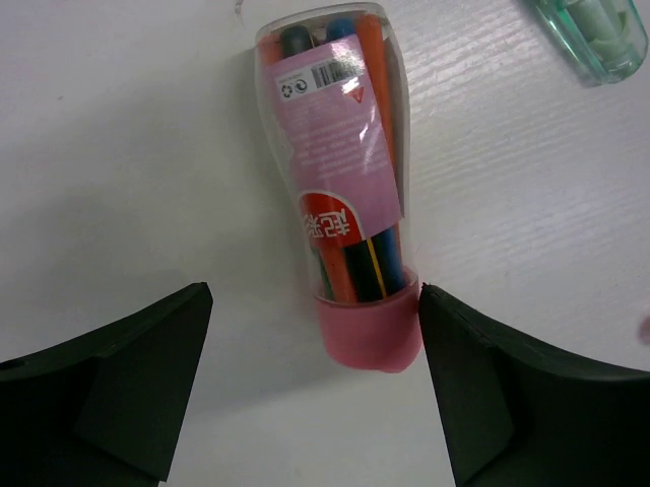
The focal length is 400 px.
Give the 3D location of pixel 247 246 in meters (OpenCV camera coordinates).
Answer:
(-0.035, 0.001, 0.172)

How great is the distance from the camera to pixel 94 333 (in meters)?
0.10

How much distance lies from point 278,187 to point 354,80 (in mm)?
62

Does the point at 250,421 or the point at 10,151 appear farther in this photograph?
the point at 250,421

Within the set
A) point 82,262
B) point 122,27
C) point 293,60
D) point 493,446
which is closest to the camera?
point 493,446

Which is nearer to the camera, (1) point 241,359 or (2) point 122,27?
(2) point 122,27

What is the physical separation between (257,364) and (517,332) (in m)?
0.13

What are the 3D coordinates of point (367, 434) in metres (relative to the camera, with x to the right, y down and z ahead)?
(0.020, 0.100, 0.208)

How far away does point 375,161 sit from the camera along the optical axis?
124mm

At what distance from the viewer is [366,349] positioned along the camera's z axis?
15.2cm

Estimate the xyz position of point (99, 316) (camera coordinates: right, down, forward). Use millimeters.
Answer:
(-104, 33, 178)

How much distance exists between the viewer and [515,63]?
0.15 meters

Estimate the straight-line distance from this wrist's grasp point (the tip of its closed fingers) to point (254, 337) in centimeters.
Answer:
5.3

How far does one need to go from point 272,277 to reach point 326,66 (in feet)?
0.31

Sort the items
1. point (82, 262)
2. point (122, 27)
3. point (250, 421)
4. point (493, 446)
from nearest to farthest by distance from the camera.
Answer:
point (493, 446)
point (122, 27)
point (82, 262)
point (250, 421)

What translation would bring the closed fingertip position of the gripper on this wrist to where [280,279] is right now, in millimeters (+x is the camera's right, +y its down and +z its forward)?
(-15, -3, 28)

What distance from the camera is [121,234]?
16.7cm

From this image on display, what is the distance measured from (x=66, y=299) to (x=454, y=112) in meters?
0.18

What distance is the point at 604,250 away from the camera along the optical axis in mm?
182

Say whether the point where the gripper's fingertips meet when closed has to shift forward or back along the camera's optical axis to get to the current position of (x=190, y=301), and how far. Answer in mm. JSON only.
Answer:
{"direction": "back", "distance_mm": 21}

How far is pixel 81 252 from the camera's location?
0.551ft

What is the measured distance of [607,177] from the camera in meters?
0.17

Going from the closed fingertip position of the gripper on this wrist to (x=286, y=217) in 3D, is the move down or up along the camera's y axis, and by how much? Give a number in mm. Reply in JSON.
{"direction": "up", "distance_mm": 30}

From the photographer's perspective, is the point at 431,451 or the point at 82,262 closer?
the point at 82,262

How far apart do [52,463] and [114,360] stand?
2.1cm

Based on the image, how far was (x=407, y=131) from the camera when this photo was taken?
0.16 meters
